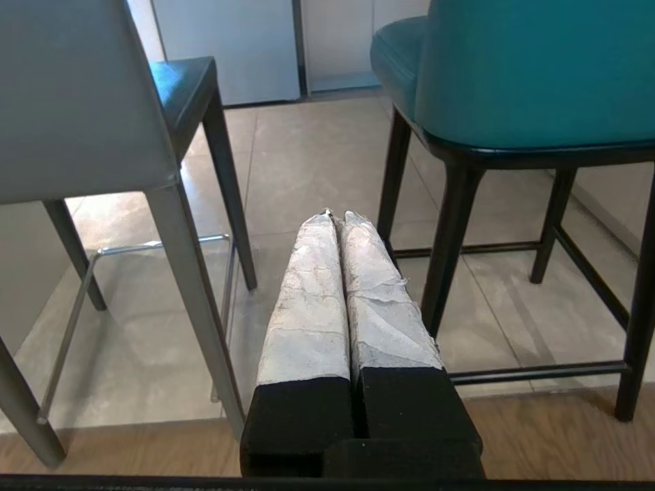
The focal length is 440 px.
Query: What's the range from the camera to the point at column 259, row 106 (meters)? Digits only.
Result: 2.298
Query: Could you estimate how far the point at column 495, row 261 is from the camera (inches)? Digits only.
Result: 48.5
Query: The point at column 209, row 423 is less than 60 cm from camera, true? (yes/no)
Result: no
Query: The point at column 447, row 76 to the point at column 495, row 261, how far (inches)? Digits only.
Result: 33.6
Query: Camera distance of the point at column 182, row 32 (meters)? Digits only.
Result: 2.058
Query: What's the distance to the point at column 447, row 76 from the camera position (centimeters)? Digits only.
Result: 47.5
